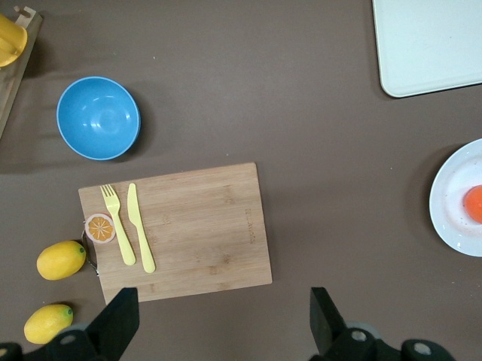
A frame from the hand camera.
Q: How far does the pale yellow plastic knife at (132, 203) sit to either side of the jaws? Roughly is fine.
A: left by 193 mm
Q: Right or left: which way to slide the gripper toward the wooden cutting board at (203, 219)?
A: left
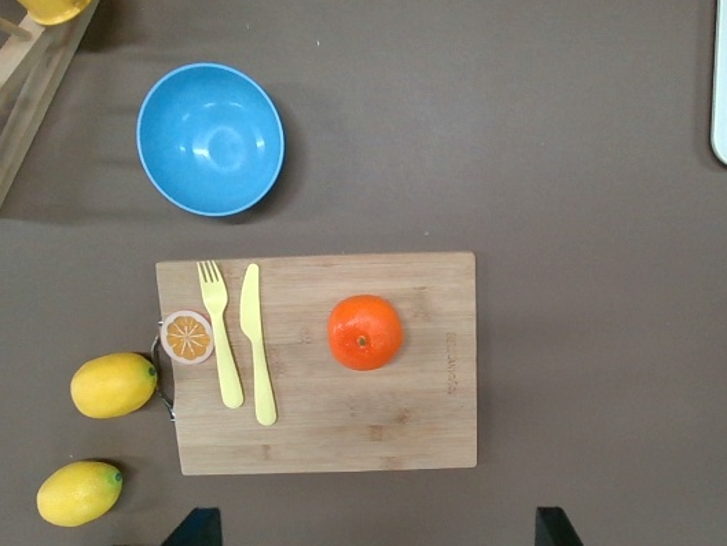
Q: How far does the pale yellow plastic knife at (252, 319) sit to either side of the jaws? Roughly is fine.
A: left by 159 mm
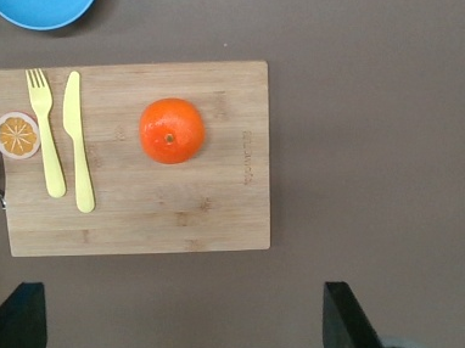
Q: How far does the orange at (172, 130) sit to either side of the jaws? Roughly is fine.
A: left by 37 mm
